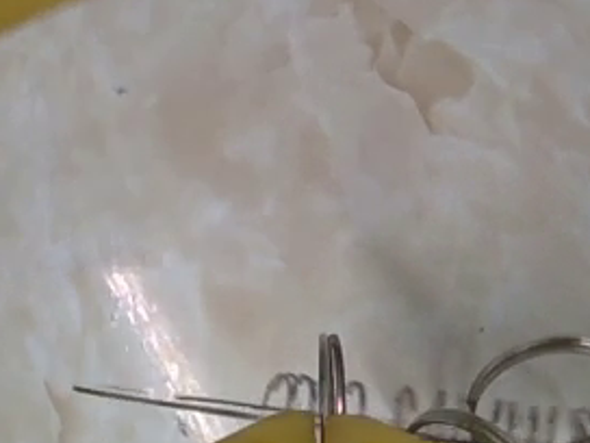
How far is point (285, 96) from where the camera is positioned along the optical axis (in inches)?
12.90

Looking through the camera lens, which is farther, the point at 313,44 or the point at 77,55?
the point at 77,55

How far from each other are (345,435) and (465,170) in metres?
0.224

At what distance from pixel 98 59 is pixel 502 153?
17.4cm

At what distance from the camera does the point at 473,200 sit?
0.975 ft

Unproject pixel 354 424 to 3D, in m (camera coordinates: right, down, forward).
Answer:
(0.006, 0.020, 0.089)

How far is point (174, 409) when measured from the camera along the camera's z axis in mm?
327

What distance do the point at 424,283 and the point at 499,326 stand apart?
0.030m

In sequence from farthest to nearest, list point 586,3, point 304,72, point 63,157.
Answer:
point 63,157 > point 304,72 > point 586,3

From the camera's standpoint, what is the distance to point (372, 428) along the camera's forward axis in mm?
88

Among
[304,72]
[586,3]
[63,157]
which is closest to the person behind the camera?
[586,3]

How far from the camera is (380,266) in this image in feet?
1.004

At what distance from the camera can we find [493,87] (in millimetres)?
299

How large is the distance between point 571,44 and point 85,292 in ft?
0.685

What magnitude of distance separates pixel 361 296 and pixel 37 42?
0.184m

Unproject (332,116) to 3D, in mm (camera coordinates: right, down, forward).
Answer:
(14, -40, 320)

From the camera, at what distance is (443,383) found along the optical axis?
0.963ft

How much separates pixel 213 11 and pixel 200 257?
3.92 inches

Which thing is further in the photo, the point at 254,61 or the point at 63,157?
the point at 63,157

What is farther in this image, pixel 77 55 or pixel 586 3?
pixel 77 55

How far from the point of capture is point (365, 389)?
0.994 ft

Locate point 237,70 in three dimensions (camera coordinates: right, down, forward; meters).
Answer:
(-0.023, -0.060, 0.336)

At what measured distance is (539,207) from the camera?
28.9 cm
